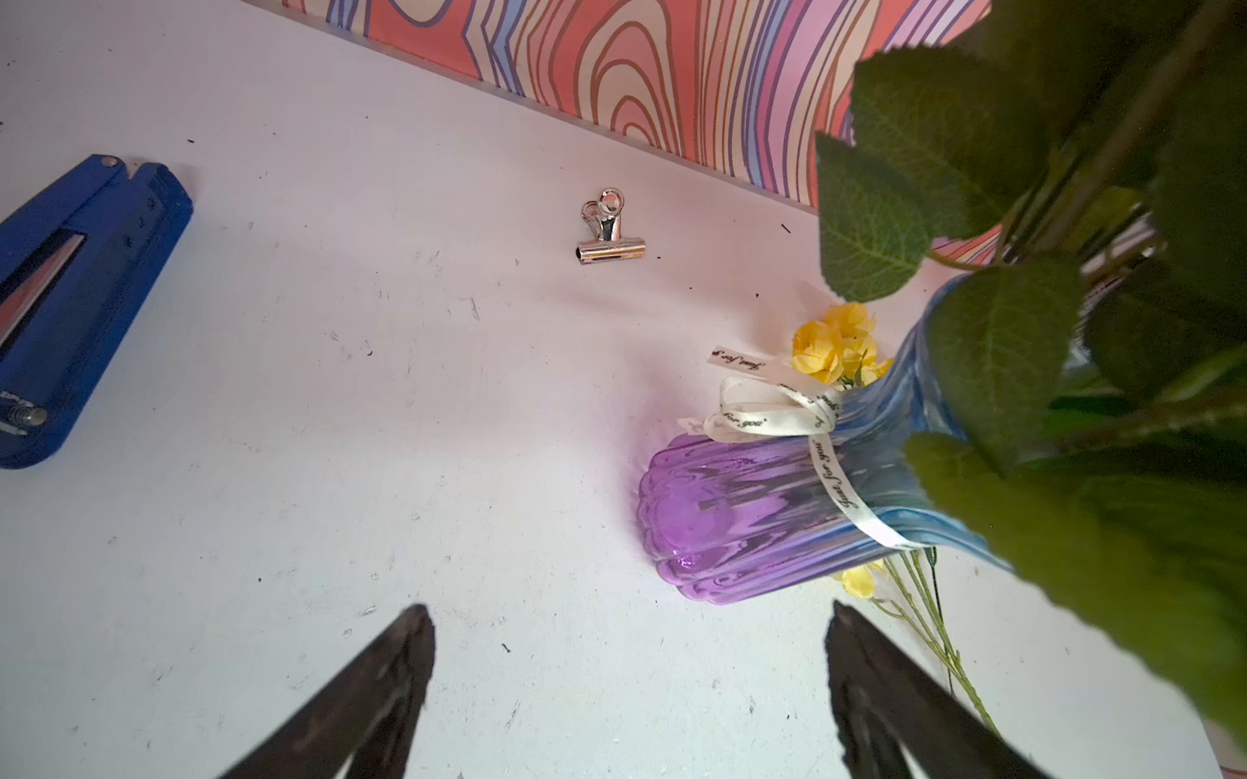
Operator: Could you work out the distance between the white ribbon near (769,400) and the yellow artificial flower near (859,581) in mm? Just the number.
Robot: 254
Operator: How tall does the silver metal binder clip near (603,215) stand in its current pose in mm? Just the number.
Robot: 30
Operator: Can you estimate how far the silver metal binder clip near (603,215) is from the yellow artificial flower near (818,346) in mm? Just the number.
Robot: 214
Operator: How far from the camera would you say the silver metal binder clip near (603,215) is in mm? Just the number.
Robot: 374
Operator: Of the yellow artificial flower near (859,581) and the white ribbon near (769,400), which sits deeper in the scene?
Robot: yellow artificial flower
